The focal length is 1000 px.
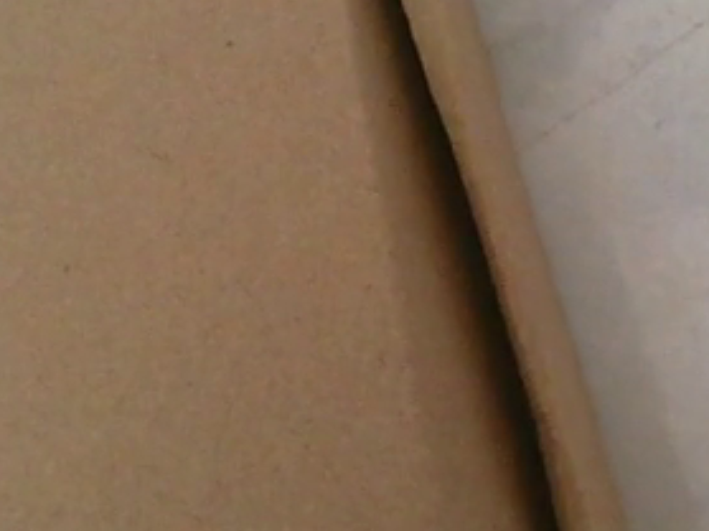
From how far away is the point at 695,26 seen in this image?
0.154 meters

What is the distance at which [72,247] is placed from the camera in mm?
126

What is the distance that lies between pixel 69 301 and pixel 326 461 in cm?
4.0

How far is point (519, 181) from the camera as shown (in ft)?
0.508

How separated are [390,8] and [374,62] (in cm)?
1.4

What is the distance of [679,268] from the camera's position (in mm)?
149

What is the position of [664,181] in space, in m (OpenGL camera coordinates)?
(0.048, 0.013, -0.152)

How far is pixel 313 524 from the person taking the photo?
3.97 inches

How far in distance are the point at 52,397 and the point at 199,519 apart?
26mm

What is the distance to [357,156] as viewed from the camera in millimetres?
112

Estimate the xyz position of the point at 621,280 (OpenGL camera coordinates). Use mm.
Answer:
(42, -2, -153)

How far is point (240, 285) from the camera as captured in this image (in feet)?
0.373

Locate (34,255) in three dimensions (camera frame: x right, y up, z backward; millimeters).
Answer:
(-38, 1, -128)

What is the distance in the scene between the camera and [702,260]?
14.7cm

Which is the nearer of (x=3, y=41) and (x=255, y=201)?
(x=255, y=201)

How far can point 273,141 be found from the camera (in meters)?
0.117

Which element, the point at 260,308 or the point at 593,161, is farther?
the point at 593,161

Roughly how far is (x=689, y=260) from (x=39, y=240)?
0.091m

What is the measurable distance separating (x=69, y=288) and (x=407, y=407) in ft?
0.152

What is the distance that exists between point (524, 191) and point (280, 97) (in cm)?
5.3
